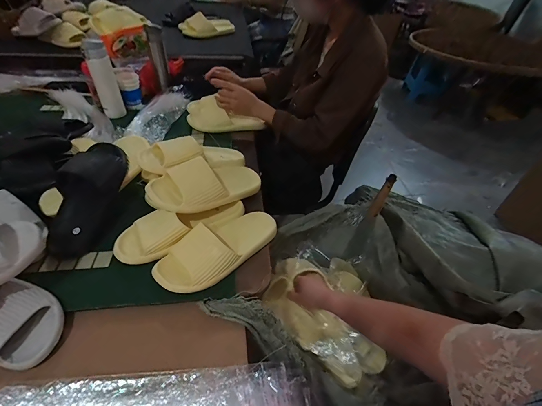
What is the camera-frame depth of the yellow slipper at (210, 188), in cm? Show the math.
Edge pixels: (147, 203), (251, 169)
True size across the line of sight ≈ 23.4 cm
Size in pixels = √((251 − 147)² + (203 − 169)²) = 109 px
Focal length ≈ 290 px
Distance from the camera = focal length × true size ÷ size in pixels = 290 × 23.4 ÷ 109 = 62.3 cm
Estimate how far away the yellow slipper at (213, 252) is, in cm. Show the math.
Edge pixels: (164, 288), (261, 211)
True size across the line of sight ≈ 23.8 cm
Size in pixels = √((261 − 164)² + (288 − 211)²) = 124 px
Distance from the camera = focal length × true size ÷ size in pixels = 290 × 23.8 ÷ 124 = 55.7 cm
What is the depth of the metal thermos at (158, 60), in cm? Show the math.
Edge pixels: (152, 23), (165, 91)
True size across the line of sight ≈ 25.7 cm
Size in pixels = √((165 − 152)² + (91 − 23)²) = 69 px
Distance from the camera = focal length × true size ÷ size in pixels = 290 × 25.7 ÷ 69 = 108.0 cm
